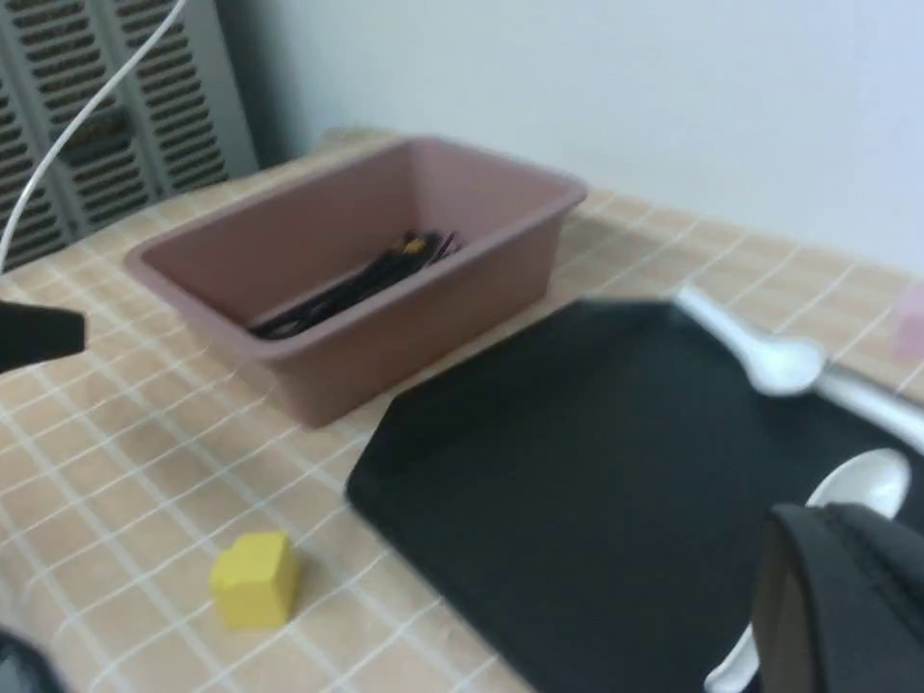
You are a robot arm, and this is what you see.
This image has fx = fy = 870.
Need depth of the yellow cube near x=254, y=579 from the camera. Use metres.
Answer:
0.470 m
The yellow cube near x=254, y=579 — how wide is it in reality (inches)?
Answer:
2.0 in
